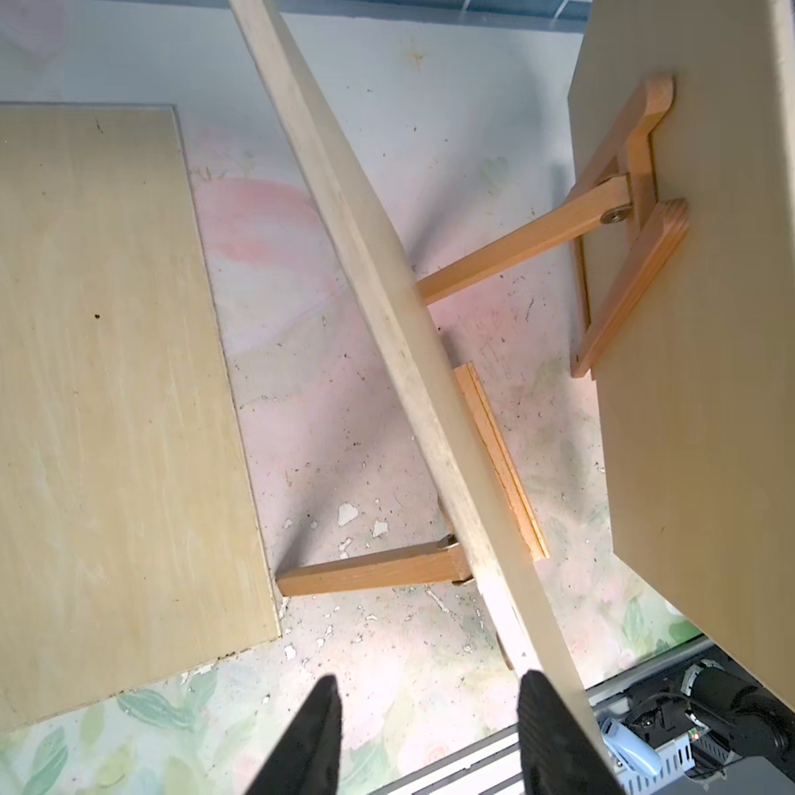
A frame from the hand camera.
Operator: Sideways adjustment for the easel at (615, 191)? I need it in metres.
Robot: 0.120 m to the right
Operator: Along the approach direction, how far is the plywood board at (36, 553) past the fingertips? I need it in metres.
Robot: 0.207 m
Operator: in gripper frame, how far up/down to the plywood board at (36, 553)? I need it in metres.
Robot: 0.152 m down
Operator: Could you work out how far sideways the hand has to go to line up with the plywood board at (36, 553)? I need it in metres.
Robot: 0.308 m to the left
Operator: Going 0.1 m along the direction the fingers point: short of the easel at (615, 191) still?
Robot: yes
